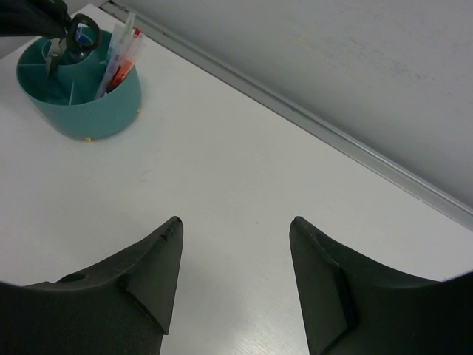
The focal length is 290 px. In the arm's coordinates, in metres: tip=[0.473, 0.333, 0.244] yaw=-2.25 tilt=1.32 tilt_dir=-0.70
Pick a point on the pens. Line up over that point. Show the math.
Pens: at (120, 53)
Going straight down, the gripper lands at: (221, 288)
Gap right in the picture ≈ -0.140 m
Gap up in the picture ≈ 0.264 m
Picture right, in the arm's axes = (cos(yaw), sin(yaw)) = (cos(-2.25), sin(-2.25)) = (-0.628, -0.778)
Picture up, in the arm's axes = (-sin(yaw), cos(yaw)) = (0.778, -0.628)
Move = gap right × picture right + gap up × picture up = -0.140 × (-0.628, -0.778) + 0.264 × (0.778, -0.628) = (0.293, -0.057) m
Target = tip + move = (0.473, 0.333) + (0.293, -0.057) = (0.766, 0.276) m
Distance to move = √(0.293² + (-0.057)²) = 0.298 m
Already lined up (within 0.02 m)? 0.298 ≥ 0.02, so no
